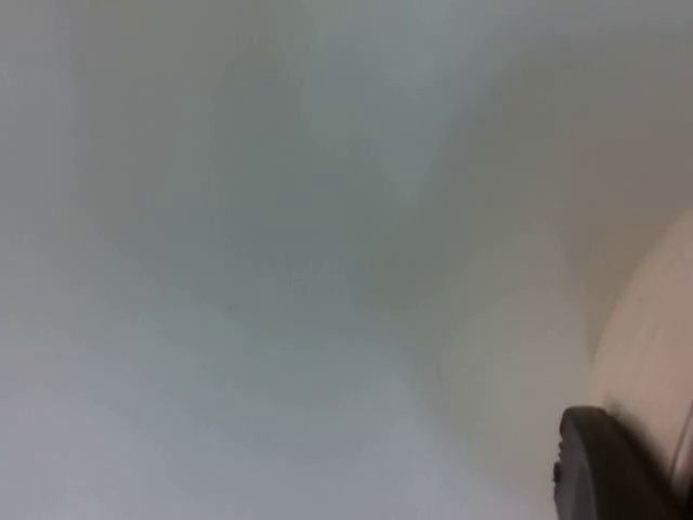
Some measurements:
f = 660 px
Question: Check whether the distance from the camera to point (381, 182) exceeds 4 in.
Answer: yes

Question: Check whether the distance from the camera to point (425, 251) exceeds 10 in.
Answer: no

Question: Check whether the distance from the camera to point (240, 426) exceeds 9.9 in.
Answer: no

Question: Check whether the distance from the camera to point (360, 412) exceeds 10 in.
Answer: no

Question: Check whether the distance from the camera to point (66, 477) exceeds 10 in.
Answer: no

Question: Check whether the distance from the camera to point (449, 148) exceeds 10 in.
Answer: no

